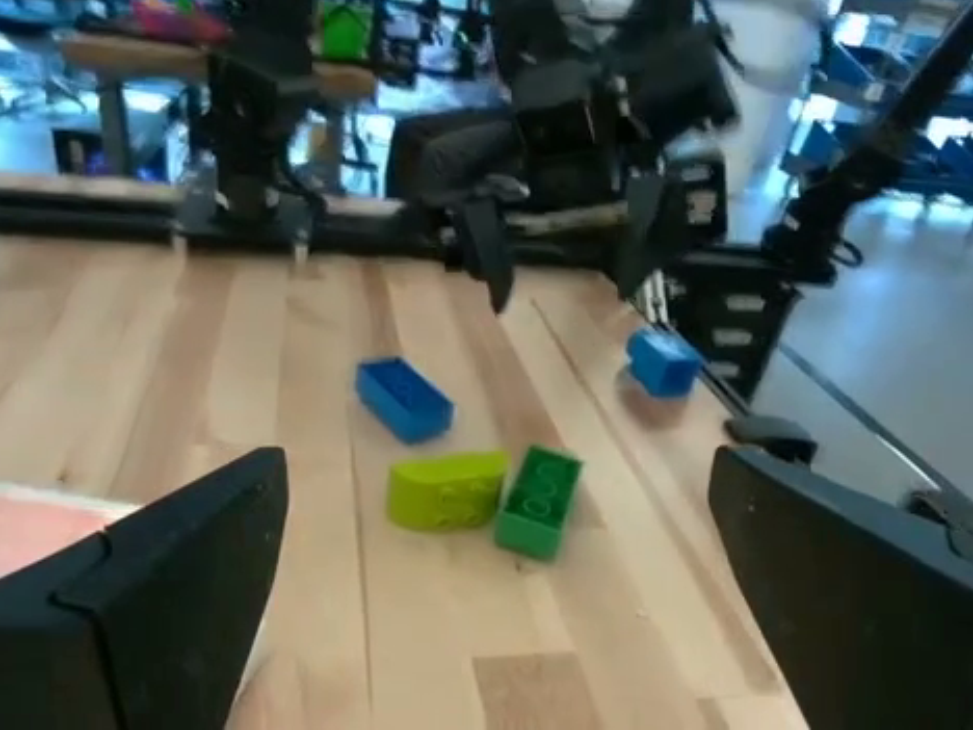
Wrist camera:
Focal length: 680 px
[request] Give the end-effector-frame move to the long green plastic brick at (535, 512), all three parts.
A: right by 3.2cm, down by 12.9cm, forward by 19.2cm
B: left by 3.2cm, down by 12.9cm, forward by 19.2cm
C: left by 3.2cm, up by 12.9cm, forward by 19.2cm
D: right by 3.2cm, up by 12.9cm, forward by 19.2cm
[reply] A
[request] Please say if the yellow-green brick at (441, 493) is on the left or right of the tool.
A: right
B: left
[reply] B
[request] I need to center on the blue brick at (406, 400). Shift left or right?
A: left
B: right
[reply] A
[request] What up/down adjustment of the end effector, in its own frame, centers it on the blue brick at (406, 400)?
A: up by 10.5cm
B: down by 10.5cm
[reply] B
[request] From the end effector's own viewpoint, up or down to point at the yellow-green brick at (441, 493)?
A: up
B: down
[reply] B
